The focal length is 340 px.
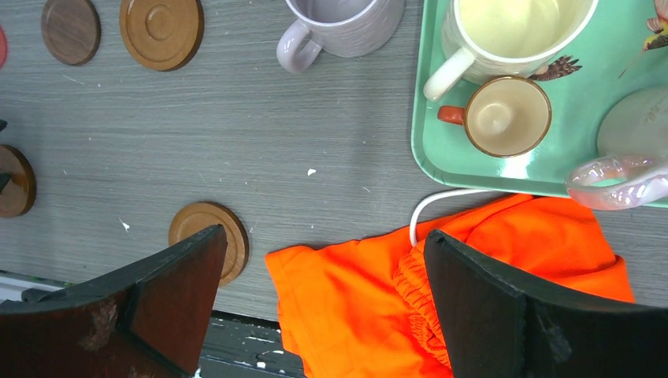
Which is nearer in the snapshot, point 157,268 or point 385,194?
point 157,268

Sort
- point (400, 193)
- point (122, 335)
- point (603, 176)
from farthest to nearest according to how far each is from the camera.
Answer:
1. point (400, 193)
2. point (603, 176)
3. point (122, 335)

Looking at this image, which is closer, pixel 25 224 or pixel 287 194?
pixel 287 194

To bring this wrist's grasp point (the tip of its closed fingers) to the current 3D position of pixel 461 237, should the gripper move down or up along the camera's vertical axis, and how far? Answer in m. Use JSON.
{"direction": "down", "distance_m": 0.025}

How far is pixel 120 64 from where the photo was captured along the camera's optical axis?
1.397 feet

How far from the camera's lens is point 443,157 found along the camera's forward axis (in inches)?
13.48

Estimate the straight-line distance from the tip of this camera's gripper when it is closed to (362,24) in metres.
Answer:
0.205

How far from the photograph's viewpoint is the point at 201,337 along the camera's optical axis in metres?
0.121

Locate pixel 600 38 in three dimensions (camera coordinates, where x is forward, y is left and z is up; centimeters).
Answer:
(29.3, -23.5, 13.5)

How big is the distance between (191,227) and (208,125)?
0.420 feet

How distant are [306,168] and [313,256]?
98 millimetres

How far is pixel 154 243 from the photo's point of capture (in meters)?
0.456

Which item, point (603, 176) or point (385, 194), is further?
point (385, 194)

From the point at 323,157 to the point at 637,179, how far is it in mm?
263

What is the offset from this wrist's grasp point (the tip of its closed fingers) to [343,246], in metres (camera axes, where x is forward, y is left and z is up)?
(0.232, -0.018, -0.041)

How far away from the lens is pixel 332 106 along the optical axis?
36.6 cm

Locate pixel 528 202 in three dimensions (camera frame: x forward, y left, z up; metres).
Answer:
(0.316, -0.185, -0.009)

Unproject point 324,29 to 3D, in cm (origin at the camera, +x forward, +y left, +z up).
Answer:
(27.9, 0.4, 13.5)

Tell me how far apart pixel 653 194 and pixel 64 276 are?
2.250 feet

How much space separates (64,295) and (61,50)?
0.513 meters

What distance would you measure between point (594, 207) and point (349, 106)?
231mm

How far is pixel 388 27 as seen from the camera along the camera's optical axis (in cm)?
31.5

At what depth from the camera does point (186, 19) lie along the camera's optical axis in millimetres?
383

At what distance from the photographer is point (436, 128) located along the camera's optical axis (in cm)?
34.0

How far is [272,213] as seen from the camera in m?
0.404

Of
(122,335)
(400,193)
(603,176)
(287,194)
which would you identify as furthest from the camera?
(287,194)

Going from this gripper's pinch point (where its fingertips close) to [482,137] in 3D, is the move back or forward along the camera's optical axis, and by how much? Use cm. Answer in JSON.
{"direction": "forward", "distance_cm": 15.5}
